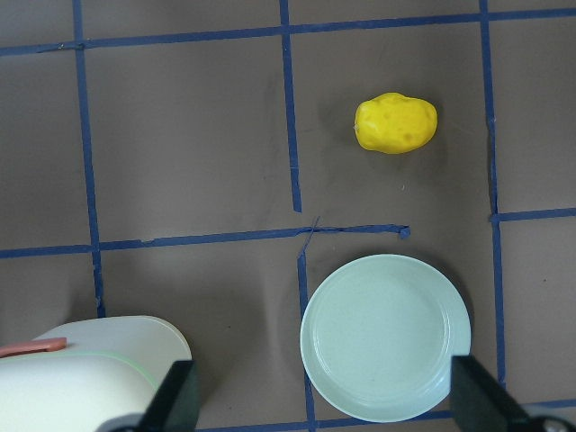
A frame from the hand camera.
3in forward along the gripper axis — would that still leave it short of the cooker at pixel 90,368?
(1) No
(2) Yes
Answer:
(2) Yes
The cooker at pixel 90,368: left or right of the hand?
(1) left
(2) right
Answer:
(1) left
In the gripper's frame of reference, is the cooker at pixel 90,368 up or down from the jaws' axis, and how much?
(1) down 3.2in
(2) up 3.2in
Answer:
(1) down 3.2in
